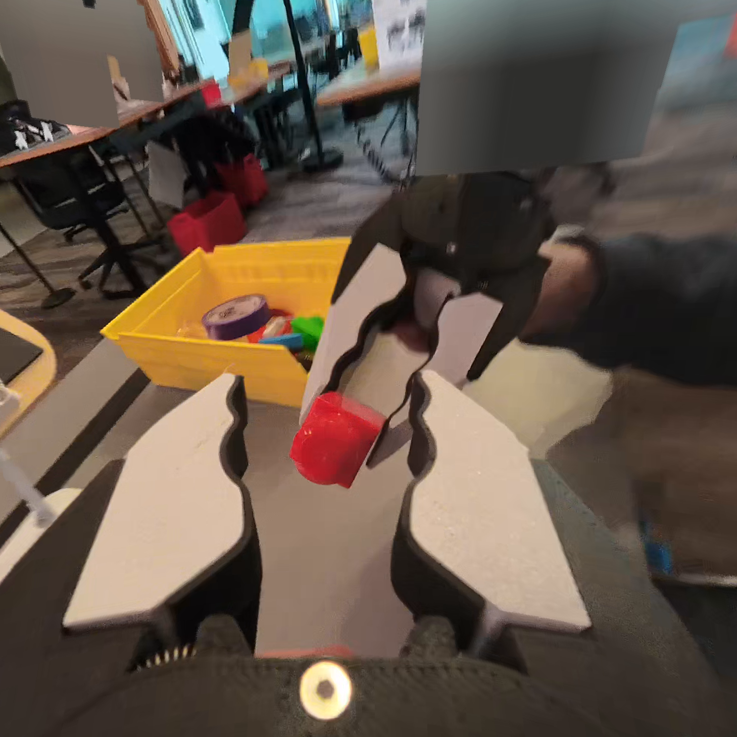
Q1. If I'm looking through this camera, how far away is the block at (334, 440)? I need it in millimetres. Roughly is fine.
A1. About 156 mm.

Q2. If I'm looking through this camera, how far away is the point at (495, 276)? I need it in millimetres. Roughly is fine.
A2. About 213 mm.

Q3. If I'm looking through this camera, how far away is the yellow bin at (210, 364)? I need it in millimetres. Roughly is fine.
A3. About 450 mm.

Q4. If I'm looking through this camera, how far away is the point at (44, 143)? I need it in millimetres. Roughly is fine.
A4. About 2000 mm.

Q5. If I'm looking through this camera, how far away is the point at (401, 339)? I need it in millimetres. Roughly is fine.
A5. About 275 mm.

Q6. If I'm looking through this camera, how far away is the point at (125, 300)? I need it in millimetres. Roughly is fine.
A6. About 2543 mm.

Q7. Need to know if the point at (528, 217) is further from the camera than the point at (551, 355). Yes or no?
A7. No.

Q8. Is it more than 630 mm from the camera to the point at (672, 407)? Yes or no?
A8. Yes.

